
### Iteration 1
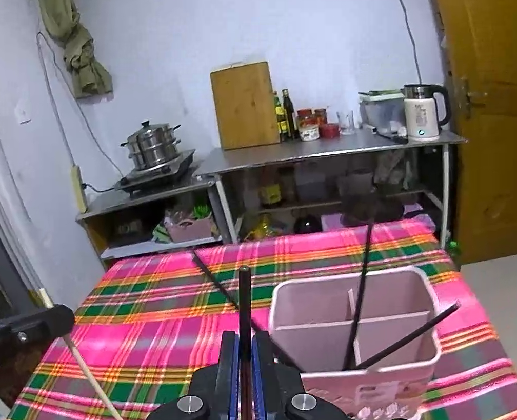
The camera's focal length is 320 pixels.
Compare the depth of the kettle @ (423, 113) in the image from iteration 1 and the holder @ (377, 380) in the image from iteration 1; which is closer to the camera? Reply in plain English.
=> Closer: the holder
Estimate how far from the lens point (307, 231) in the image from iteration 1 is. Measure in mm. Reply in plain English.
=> 1719 mm.

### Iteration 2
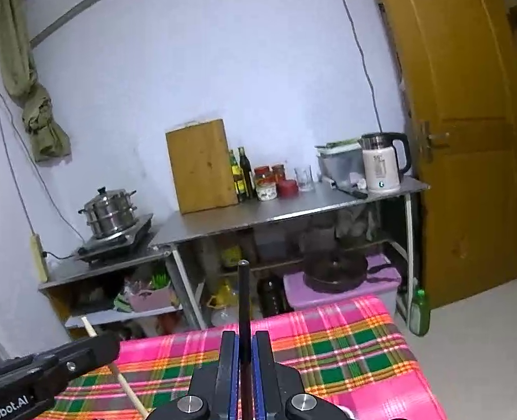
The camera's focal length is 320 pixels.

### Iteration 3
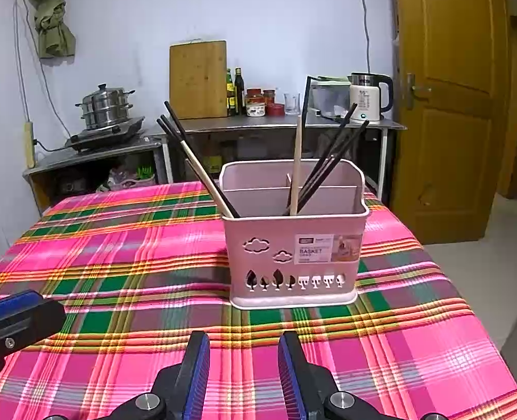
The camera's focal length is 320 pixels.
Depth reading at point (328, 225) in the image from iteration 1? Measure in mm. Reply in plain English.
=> The camera is 1539 mm from point (328, 225) in the image from iteration 1.
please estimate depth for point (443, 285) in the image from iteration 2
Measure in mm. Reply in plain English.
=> 1432 mm from the camera.
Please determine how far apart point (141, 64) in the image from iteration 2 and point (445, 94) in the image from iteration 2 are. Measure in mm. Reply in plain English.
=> Around 1507 mm, point to point.
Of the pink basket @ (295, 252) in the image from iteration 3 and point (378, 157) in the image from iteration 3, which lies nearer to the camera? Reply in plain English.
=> That would be the pink basket @ (295, 252) in the image from iteration 3.
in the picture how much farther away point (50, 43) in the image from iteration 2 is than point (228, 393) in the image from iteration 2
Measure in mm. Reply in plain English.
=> That's about 1314 mm.
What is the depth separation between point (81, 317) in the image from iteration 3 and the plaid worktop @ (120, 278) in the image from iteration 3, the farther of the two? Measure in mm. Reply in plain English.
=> I'd say 75 mm.
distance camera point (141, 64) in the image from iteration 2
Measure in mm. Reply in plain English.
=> Roughly 1497 mm from the viewpoint.
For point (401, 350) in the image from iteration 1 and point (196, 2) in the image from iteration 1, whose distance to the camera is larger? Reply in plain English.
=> Point (196, 2) in the image from iteration 1 is the more distant one.
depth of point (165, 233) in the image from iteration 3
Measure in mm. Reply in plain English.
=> That's 508 mm.
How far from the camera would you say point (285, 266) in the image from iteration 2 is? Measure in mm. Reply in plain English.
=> Its depth is about 1614 mm.
